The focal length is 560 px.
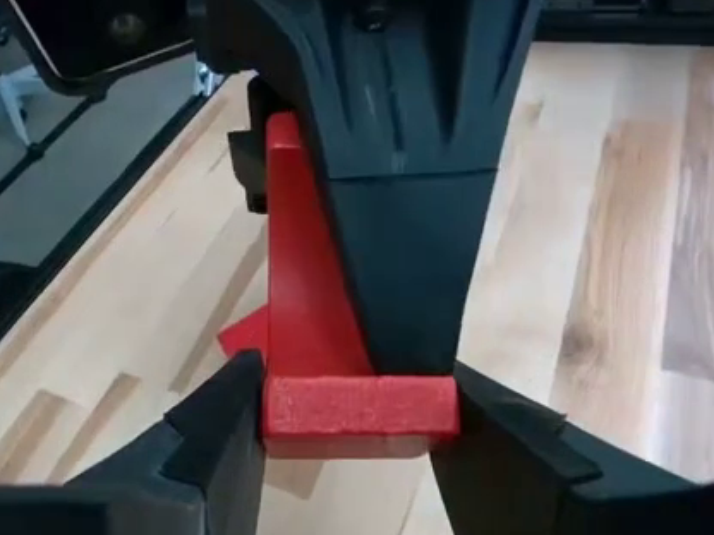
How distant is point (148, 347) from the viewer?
0.32 metres

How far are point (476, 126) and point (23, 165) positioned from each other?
2387mm

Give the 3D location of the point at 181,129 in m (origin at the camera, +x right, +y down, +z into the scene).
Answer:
(-0.152, -0.119, 0.469)

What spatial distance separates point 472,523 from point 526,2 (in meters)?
0.08

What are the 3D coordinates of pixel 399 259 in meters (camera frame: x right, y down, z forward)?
(0.006, -0.001, 0.090)

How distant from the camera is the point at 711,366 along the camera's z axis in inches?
10.74

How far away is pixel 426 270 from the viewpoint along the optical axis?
0.298 ft

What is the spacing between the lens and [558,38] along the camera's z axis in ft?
1.55

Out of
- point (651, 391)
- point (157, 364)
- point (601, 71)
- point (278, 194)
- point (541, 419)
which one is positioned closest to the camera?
point (541, 419)

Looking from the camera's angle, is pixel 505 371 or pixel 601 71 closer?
pixel 505 371

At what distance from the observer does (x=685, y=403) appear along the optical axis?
0.860 feet

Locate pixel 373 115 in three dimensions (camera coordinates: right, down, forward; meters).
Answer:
(0.002, -0.024, 0.091)

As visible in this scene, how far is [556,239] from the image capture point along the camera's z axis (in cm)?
33.6

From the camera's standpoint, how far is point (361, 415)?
0.08 meters

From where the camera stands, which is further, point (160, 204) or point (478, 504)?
point (160, 204)

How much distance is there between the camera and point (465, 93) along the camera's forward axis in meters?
0.09

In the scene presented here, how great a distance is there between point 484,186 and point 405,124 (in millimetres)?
16

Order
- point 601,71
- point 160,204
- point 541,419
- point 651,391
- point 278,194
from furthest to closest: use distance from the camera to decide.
point 601,71, point 160,204, point 651,391, point 278,194, point 541,419

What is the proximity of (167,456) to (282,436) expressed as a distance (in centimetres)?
2.3

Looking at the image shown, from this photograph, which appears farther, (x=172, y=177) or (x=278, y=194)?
(x=172, y=177)

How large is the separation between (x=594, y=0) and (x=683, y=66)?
92 millimetres

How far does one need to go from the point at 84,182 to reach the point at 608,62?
1.87 meters

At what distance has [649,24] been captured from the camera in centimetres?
44.6
